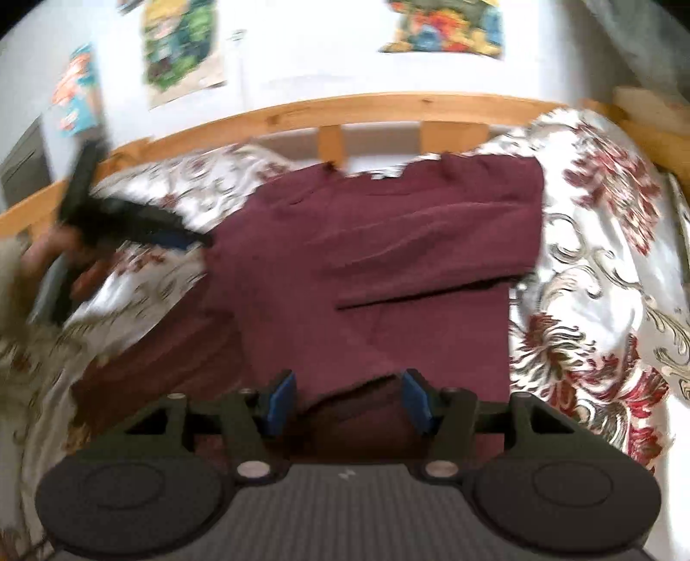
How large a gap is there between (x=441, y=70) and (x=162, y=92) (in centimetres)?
64.2

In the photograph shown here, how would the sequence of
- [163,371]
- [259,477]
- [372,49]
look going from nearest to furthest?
1. [259,477]
2. [163,371]
3. [372,49]

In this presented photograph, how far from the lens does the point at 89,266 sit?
22.5 centimetres

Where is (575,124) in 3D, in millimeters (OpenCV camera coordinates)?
(296, -229, 292)

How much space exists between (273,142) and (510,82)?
46.9cm

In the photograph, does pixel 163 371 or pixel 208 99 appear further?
pixel 208 99

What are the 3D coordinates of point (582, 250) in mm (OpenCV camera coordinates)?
(213, -44, 232)

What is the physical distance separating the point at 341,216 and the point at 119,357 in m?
0.302

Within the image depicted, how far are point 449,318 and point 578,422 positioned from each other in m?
0.137

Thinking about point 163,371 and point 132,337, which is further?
point 132,337

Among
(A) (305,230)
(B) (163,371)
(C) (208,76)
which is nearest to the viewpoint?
(B) (163,371)

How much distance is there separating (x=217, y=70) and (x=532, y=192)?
2.185 ft

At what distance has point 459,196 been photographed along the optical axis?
342mm

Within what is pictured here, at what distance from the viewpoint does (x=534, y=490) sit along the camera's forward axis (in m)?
0.044

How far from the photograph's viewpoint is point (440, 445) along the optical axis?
64mm

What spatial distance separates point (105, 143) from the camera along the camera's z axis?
67.1 cm

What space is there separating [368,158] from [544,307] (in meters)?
0.438

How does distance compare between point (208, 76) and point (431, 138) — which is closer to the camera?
point (431, 138)

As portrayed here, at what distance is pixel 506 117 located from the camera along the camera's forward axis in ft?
1.375

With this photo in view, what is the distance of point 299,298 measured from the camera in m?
0.287

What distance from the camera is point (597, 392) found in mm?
144

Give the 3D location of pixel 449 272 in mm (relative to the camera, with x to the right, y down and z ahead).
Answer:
(88, -24, 273)

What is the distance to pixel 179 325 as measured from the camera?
29.9cm
